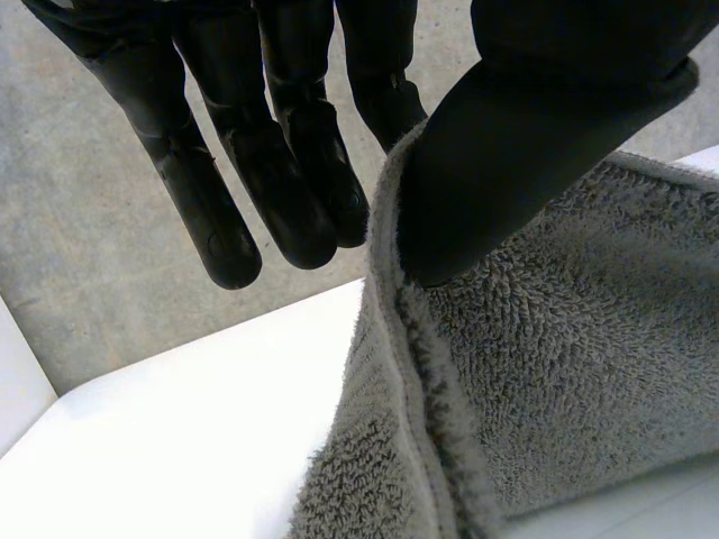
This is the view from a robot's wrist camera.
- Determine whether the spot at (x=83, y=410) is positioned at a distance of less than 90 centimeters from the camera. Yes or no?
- Yes.
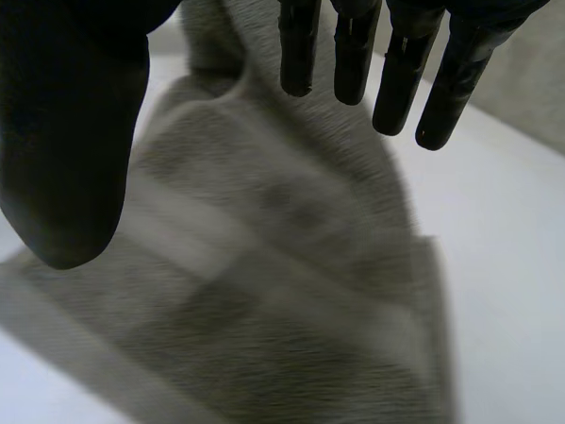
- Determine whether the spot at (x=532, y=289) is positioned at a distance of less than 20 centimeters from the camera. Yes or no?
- No.
